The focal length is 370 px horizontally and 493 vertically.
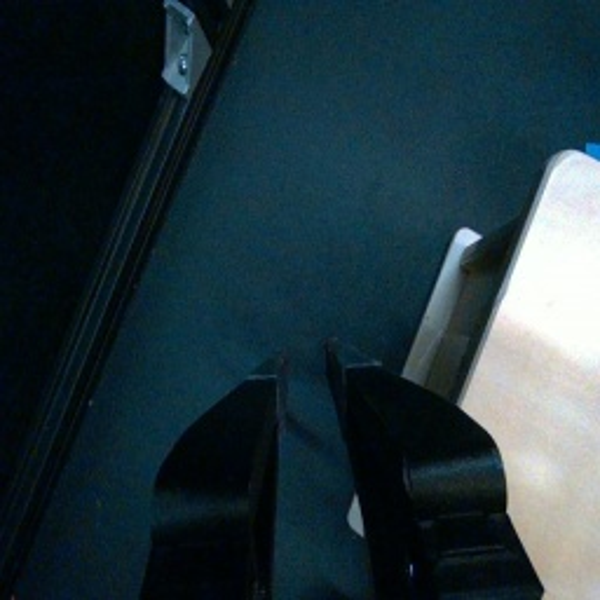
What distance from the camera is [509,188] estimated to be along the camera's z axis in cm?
22.2

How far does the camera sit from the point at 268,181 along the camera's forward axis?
24.0 centimetres

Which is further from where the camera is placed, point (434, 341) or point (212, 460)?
point (434, 341)

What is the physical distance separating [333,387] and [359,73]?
171 millimetres

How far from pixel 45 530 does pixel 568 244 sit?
319 millimetres

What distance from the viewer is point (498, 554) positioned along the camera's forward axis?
66mm

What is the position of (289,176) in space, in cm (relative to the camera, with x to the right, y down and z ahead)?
(-0.7, -6.0, 23.9)

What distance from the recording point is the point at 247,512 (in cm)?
6.9

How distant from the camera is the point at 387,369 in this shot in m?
0.224

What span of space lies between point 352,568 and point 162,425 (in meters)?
0.138

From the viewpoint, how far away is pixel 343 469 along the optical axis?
224 mm

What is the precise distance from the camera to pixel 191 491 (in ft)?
0.231

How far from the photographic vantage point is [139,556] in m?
0.237

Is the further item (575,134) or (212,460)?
(575,134)

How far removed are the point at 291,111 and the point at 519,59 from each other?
144mm

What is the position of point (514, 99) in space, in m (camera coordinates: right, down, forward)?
(0.133, -0.094, 0.225)

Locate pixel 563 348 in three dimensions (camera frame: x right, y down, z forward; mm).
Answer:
(89, 12, 122)

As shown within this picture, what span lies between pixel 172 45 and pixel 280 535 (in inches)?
9.07

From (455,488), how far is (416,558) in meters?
0.013

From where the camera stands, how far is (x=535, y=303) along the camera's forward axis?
0.123 m

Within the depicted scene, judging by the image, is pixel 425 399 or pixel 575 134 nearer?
pixel 425 399
